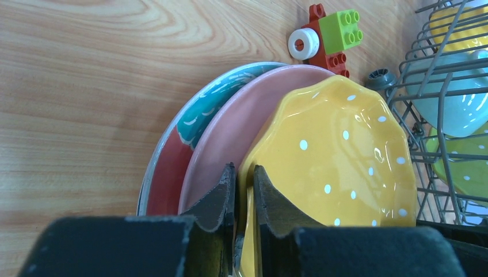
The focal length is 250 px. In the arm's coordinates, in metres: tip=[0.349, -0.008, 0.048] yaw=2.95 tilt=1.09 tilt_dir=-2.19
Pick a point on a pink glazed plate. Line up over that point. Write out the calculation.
Pink glazed plate: pixel (231, 132)
Going straight down, the gripper lands at: (209, 165)
Gap right in the picture ≈ -0.005 m (as if seen from straight overhead; perspective puts the point's pixel right of the landing spot)
Gap up in the picture ≈ 0.022 m
Picture right, in the arm's axes = (cos(yaw), sin(yaw)) = (cos(2.95), sin(2.95)) = (-0.982, 0.190)
Picture up, in the arm's axes = (-sin(yaw), cos(yaw)) = (-0.190, -0.982)
Move = gap right × picture right + gap up × picture up = -0.005 × (-0.982, 0.190) + 0.022 × (-0.190, -0.982) = (0.001, -0.023) m
Target = tip + move = (0.349, -0.008) + (0.001, -0.023) = (0.350, -0.031) m
Length of the move = √(0.001² + (-0.023)²) = 0.023 m
Lined up to begin with (within 0.02 m)? 0.023 ≥ 0.02, so no
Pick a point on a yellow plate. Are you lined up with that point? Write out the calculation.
Yellow plate: pixel (331, 148)
Going straight down, the gripper lands at: (209, 165)
Gap right in the picture ≈ 0.077 m
Gap up in the picture ≈ 0.014 m
Picture right, in the arm's axes = (cos(yaw), sin(yaw)) = (cos(2.95), sin(2.95)) = (-0.982, 0.190)
Picture up, in the arm's axes = (-sin(yaw), cos(yaw)) = (-0.190, -0.982)
Move = gap right × picture right + gap up × picture up = 0.077 × (-0.982, 0.190) + 0.014 × (-0.190, -0.982) = (-0.078, 0.001) m
Target = tip + move = (0.349, -0.008) + (-0.078, 0.001) = (0.271, -0.007) m
Length of the move = √((-0.078)² + 0.001²) = 0.078 m
Lined up (within 0.02 m)? 0.078 ≥ 0.02, so no
